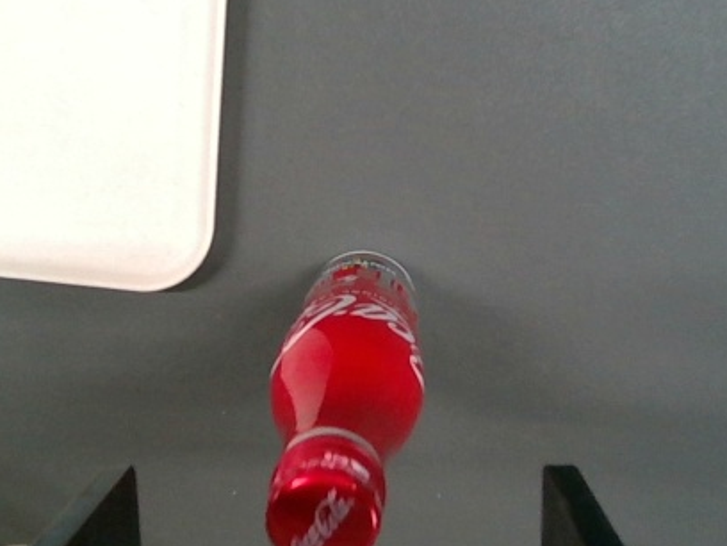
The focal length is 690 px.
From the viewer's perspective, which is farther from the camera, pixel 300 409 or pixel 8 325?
pixel 8 325

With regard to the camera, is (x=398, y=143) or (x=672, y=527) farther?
(x=672, y=527)

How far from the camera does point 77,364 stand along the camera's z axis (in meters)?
0.349

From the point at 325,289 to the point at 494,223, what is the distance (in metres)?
0.096

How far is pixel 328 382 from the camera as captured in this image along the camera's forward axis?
202 millimetres

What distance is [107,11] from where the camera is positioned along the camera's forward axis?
0.309 m

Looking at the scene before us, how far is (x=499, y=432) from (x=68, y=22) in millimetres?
286

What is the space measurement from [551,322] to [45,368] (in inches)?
10.00

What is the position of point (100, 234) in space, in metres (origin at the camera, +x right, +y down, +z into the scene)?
(-0.126, -0.019, 0.331)

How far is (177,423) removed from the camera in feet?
1.163

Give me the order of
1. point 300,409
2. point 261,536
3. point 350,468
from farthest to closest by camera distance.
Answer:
1. point 261,536
2. point 300,409
3. point 350,468

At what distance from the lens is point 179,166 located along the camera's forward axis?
12.71 inches

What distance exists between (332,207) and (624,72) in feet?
0.489

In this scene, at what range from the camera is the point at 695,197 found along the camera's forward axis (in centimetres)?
32.1

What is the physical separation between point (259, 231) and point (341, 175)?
0.048 meters

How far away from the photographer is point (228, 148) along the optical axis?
1.057ft

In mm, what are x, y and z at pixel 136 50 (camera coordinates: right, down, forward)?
(-104, -102, 312)

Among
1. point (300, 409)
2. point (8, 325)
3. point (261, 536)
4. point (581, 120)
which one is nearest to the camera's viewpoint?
point (300, 409)

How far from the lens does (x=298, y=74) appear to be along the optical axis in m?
0.313

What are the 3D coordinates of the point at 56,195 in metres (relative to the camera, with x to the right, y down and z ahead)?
(-0.147, -0.037, 0.328)

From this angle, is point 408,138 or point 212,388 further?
point 212,388

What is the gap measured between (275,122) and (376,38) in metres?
0.061

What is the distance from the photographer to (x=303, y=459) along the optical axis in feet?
0.545
